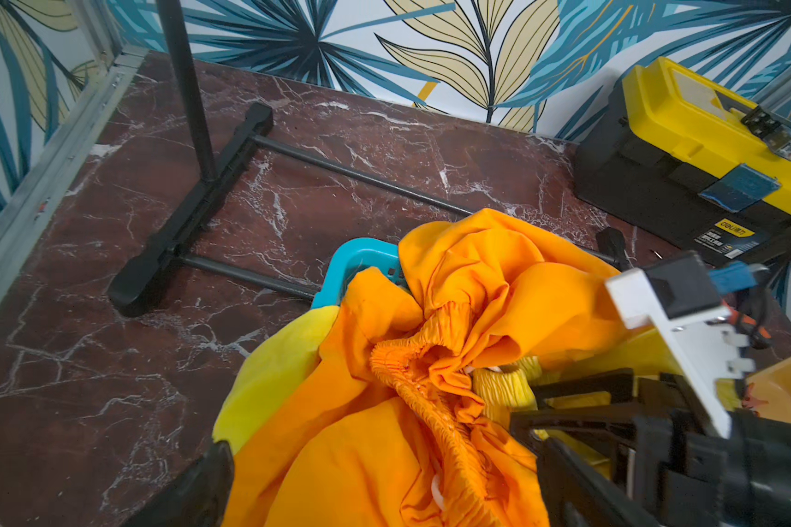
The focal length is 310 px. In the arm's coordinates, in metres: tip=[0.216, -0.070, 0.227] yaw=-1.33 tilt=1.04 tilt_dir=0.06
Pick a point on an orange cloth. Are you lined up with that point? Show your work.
Orange cloth: at (379, 433)
Where the gripper would land, going straight down: (341, 460)
Gap right in the image ≈ 0.023 m
Gap up in the image ≈ 0.014 m
Image right, in the arm's axes = (cos(yaw), sin(yaw)) = (cos(-1.33), sin(-1.33)) = (0.238, -0.971)
Image up, in the arm's axes = (-sin(yaw), cos(yaw)) = (0.971, 0.238)
Move = gap right × image right + gap up × image up = 0.023 × (0.238, -0.971) + 0.014 × (0.971, 0.238) = (0.019, -0.019) m
New position = tip + move = (0.216, -0.070) + (0.019, -0.019) = (0.235, -0.089) m
Distance to move = √(0.019² + (-0.019)²) = 0.027 m
Lined up (within 0.02 m)? 0.027 ≥ 0.02, so no
